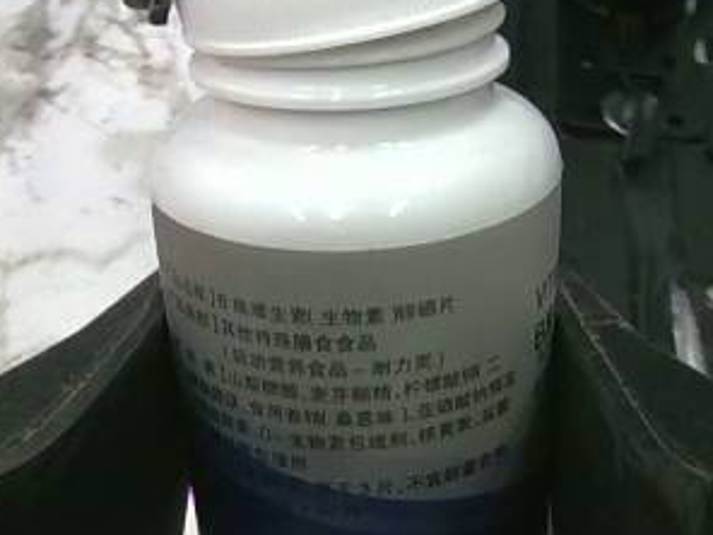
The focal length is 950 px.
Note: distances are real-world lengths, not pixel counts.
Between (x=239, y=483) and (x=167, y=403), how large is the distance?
0.055 ft

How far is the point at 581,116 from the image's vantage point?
0.429 m

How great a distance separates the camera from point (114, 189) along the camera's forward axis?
40.4cm

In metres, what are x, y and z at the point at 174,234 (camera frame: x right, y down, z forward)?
(-0.020, -0.004, 0.103)

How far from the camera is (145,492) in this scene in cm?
11.7

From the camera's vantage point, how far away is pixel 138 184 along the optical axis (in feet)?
1.331

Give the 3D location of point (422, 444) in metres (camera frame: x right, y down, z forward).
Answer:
(0.007, 0.019, 0.106)

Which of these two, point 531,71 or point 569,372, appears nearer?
point 569,372

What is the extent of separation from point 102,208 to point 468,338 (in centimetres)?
32.0

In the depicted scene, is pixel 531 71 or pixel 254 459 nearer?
pixel 254 459

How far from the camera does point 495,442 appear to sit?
110 millimetres

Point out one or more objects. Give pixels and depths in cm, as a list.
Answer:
- white pill bottle [360,304]: 9.7 cm

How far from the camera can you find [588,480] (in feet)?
0.347

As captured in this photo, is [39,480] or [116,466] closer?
[39,480]

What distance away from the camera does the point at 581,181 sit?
417mm

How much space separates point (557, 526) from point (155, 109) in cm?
33.8

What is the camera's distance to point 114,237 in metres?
0.391
